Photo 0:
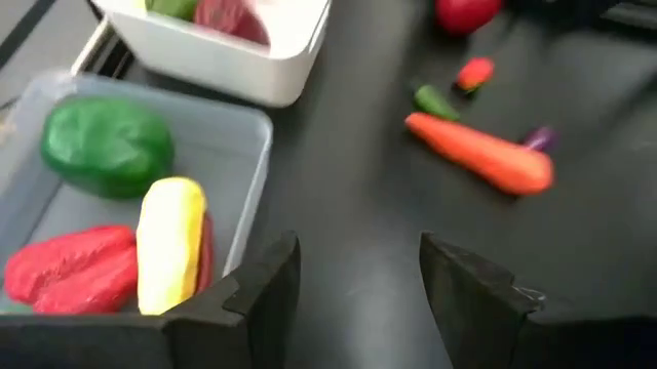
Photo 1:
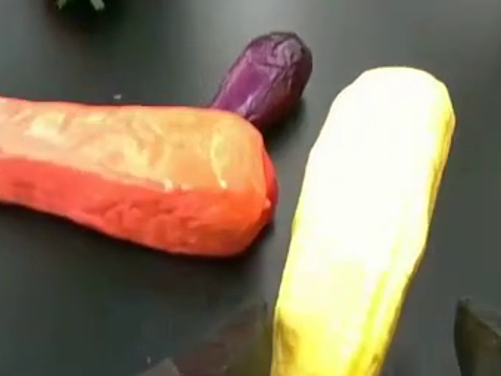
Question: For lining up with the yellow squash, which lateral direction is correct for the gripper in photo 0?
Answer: Left

